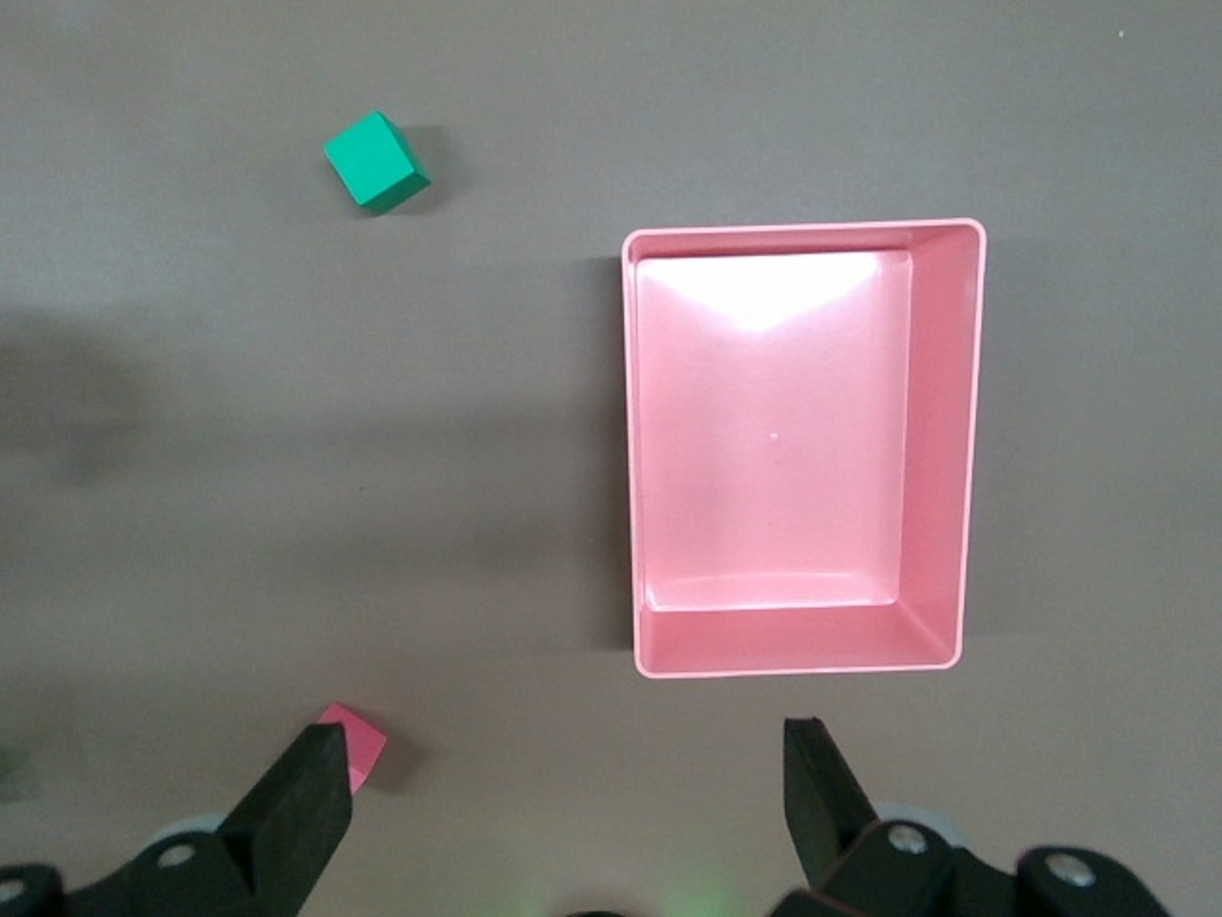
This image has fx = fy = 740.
With the pink bin @ (804,358) as the fixed target, is the green cube @ (379,170) moved down or up in the image?
(1) up
(2) down
(2) down
In this wrist-camera shot, is the green cube @ (379,170) to the right or the left of the pink bin @ (804,358)?
(1) right
(2) left
(2) left
In the robot's view, is the green cube @ (379,170) narrower than 10cm?
(1) No
(2) Yes
(2) Yes
